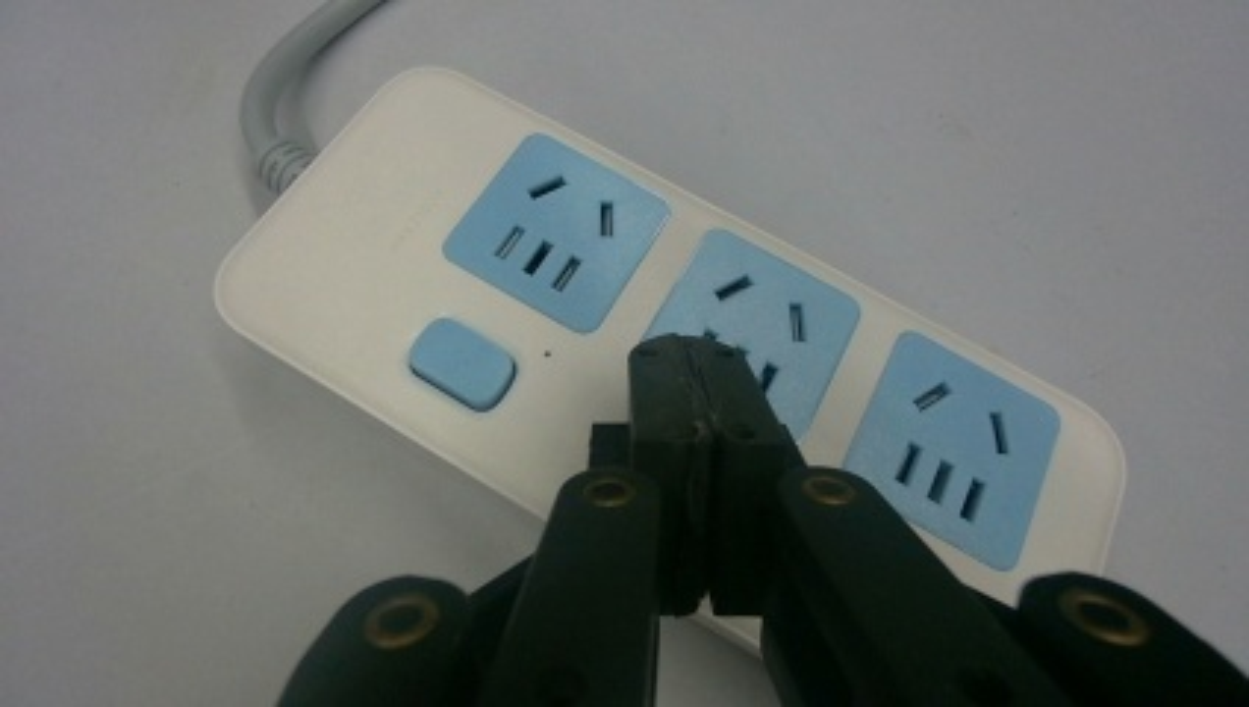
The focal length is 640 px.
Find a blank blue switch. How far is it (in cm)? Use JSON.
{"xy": [458, 360], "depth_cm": 11.3}
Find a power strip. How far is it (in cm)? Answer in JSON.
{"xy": [458, 272], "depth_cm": 12.0}
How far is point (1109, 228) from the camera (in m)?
0.169
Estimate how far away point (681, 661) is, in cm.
12.6
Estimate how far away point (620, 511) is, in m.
0.068
